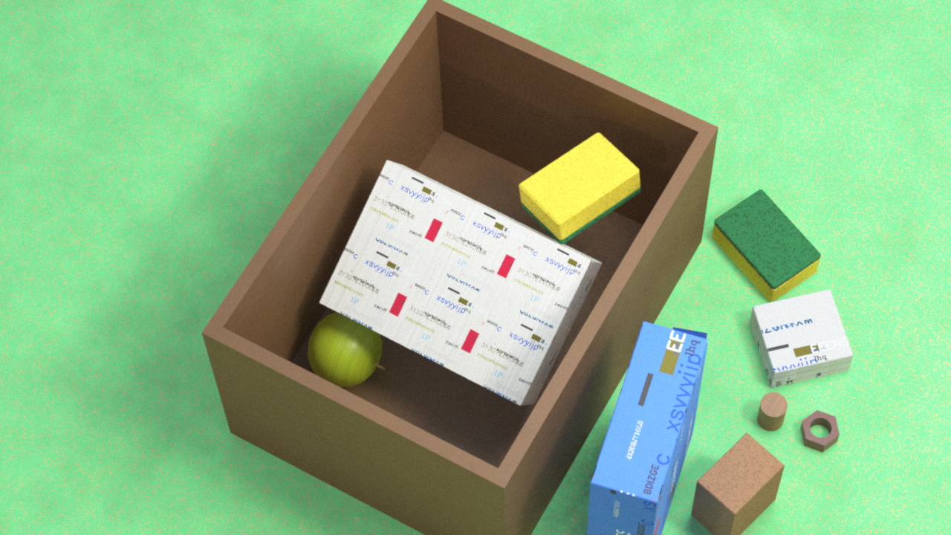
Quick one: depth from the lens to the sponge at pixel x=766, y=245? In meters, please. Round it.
2.2m.
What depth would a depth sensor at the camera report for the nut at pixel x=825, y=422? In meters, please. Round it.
2.2m.
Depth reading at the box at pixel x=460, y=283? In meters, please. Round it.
2.1m.
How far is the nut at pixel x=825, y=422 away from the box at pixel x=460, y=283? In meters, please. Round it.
0.4m.
